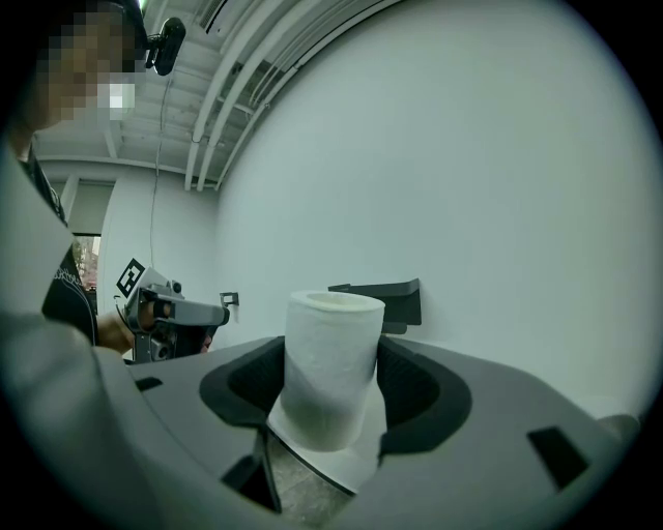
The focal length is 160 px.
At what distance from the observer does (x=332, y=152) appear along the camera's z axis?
463mm

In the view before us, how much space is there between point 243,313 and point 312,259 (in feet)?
2.498

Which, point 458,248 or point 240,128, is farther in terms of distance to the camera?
point 240,128

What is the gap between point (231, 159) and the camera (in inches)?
53.90

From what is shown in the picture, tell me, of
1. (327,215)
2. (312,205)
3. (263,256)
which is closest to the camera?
(327,215)

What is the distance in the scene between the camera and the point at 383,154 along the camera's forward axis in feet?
1.116

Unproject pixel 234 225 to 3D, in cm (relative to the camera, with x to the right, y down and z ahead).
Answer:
(-79.2, -30.0, 115.4)

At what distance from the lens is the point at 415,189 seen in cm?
29.1

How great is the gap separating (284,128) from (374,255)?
918mm

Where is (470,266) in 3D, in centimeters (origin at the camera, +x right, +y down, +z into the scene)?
(24.6, 0.9, 22.1)

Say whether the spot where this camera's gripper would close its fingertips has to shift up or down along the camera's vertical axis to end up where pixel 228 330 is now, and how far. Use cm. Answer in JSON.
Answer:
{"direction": "down", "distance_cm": 60.2}

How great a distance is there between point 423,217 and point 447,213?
47 millimetres

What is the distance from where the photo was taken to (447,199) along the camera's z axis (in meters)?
0.249

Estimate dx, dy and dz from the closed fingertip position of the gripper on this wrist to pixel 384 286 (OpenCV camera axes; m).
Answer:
(0.093, -0.014, 0.133)

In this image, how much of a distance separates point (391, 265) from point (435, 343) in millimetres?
183

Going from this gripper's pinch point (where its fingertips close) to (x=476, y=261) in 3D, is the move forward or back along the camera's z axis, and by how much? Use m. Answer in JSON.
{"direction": "forward", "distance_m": 0.108}

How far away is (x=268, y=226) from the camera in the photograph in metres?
0.721

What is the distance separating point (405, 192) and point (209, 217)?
2412mm

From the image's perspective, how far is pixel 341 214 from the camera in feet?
1.396

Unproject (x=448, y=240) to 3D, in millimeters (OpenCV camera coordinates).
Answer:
(218, -39, 250)

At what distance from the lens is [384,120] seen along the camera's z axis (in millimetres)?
333

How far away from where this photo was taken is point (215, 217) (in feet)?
6.107

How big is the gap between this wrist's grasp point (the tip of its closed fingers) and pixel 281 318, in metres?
0.575

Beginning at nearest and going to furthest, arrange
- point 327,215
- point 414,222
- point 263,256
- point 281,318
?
point 414,222 → point 327,215 → point 281,318 → point 263,256

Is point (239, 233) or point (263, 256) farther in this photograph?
point (239, 233)

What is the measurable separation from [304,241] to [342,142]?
0.356m

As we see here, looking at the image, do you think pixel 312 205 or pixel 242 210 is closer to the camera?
pixel 312 205
